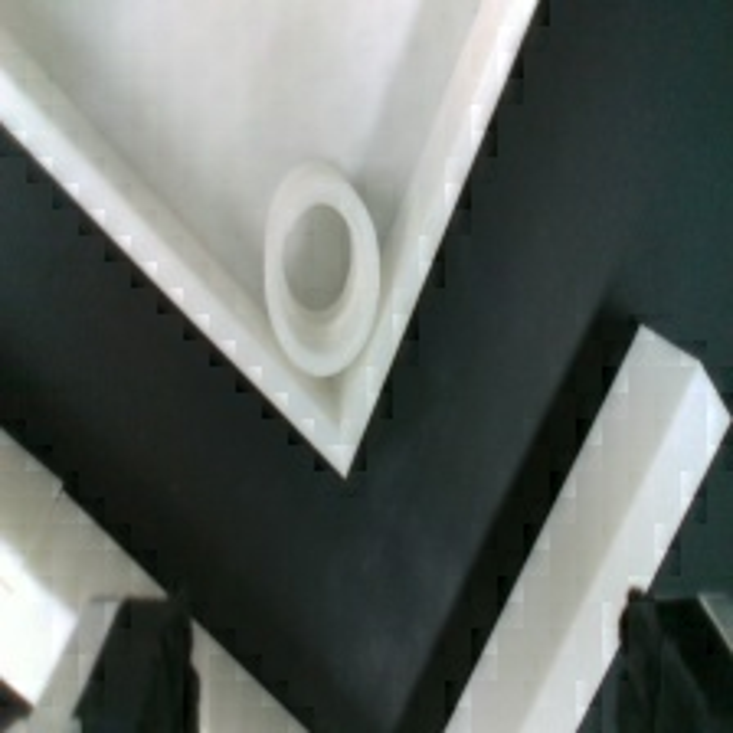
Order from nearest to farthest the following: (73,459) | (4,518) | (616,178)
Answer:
(4,518) → (73,459) → (616,178)

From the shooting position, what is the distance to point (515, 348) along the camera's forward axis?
0.614 ft

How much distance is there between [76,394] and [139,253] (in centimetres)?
4.9

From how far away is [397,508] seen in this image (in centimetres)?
18.8

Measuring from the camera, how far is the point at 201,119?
15.0 cm

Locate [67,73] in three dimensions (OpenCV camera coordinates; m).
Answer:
(-0.083, -0.044, 0.141)

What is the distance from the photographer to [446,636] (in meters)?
0.200

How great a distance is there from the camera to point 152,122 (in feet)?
0.483

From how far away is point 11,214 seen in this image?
0.484ft

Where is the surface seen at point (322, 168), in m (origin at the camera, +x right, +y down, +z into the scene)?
(-0.014, -0.031, 0.147)

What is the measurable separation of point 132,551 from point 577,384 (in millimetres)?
161

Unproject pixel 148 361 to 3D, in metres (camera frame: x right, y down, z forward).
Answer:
(-0.069, 0.000, 0.162)

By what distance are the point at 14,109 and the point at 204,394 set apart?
0.068 m

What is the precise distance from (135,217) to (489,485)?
130 mm

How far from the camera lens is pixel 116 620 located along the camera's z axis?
76mm

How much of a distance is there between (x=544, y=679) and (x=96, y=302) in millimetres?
165

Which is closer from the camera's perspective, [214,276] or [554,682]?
[214,276]

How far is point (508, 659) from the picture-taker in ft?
0.643

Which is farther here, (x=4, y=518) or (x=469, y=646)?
(x=469, y=646)

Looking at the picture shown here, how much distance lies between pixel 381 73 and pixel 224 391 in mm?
75

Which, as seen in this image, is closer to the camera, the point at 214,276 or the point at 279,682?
the point at 214,276

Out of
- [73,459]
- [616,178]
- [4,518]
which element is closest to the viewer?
[4,518]

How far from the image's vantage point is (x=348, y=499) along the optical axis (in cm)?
18.3
